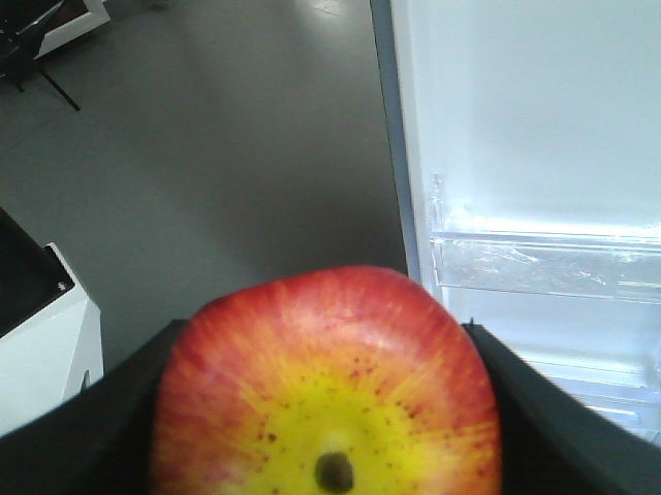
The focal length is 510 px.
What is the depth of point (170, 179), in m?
1.917
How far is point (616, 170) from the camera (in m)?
0.457
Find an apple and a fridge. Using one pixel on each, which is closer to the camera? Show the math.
Apple: pixel (332, 381), depth ~ 8.5 cm
Fridge: pixel (524, 103), depth ~ 42.4 cm
Comparison: 8.5 < 42.4
Closer to the camera: apple
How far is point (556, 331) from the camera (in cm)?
65.5
